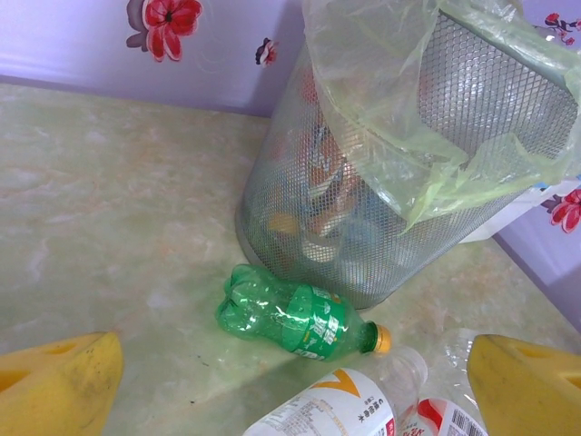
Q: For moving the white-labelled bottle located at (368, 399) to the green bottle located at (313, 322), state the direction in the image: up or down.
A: up
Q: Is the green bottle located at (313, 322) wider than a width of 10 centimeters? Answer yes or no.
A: no
